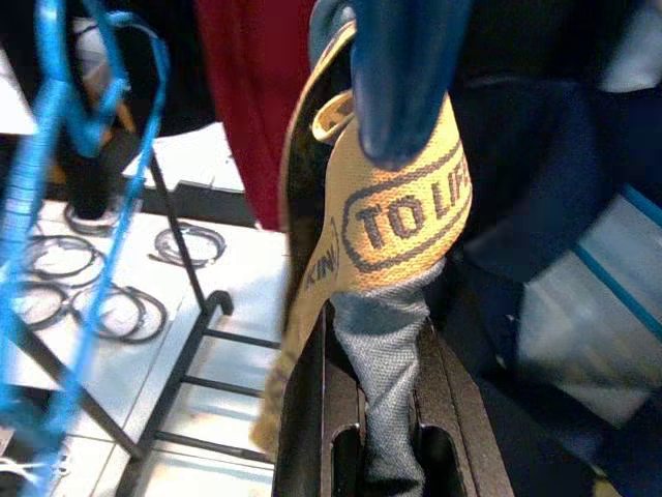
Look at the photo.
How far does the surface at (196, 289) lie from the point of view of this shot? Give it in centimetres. 95.4
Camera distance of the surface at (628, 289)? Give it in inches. 11.0
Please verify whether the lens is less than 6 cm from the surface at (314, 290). nope
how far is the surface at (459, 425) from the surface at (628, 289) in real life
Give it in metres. 0.276
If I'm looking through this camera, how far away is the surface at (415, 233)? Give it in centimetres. 6.8
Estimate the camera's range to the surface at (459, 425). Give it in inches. 2.7
